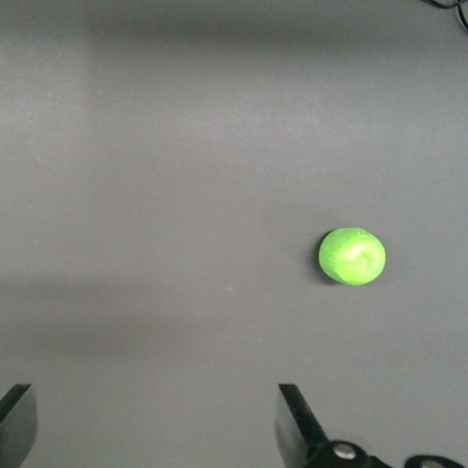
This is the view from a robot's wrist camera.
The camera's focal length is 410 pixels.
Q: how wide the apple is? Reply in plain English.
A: Probably around 7.7 cm.
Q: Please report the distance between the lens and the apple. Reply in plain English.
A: Approximately 47.9 cm.
